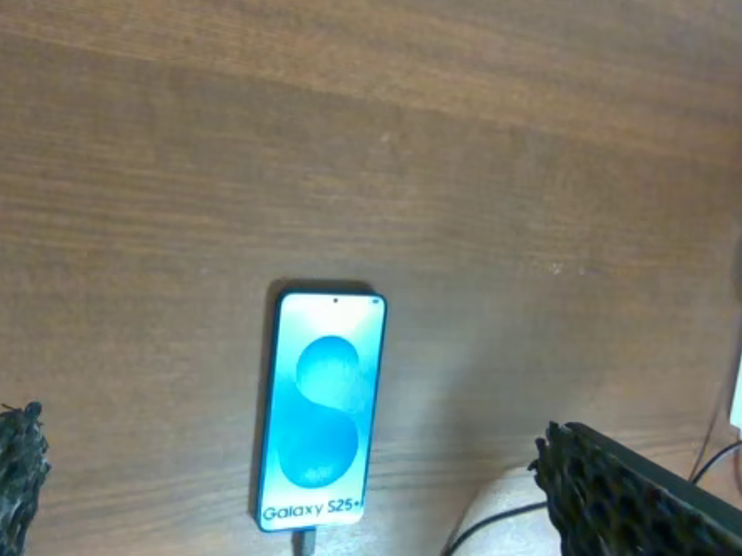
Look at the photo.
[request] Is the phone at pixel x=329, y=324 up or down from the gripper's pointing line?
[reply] down
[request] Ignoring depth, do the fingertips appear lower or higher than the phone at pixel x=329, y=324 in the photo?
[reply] lower
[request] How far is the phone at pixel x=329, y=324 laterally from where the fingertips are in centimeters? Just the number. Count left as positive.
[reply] -1.7
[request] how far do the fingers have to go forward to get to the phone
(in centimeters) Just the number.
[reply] 21.8
